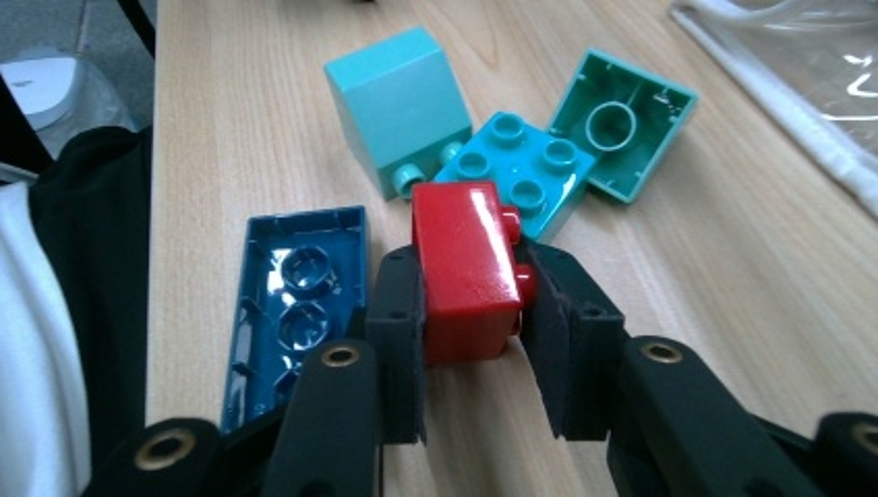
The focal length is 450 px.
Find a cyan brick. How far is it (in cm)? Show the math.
Position in the image: (518, 172)
Endpoints: (471, 141), (568, 200)
Size in the image = sqrt((568 - 471)^2 + (200 - 141)^2) = 114 px
Actual size ≈ 3.0 cm
Depth = focal length * actual size / size in the image = 450 * 3.0 / 114 = 11.8 cm
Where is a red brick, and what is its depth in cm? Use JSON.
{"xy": [466, 270], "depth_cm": 7.9}
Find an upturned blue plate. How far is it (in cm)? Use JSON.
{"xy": [295, 301], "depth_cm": 11.5}
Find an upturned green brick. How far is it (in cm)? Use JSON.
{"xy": [620, 123], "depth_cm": 12.3}
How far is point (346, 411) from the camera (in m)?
0.06
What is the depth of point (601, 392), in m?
0.07
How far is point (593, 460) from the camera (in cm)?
10.0
